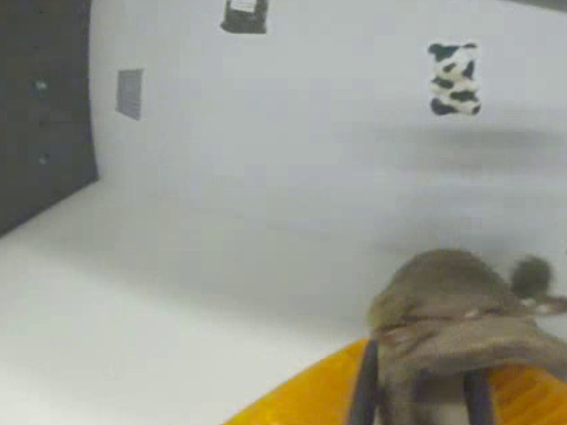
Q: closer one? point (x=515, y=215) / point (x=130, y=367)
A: point (x=130, y=367)
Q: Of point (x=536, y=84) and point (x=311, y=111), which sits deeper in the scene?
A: point (x=311, y=111)
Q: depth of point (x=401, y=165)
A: 10.5 in
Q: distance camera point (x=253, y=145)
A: 11.8 in
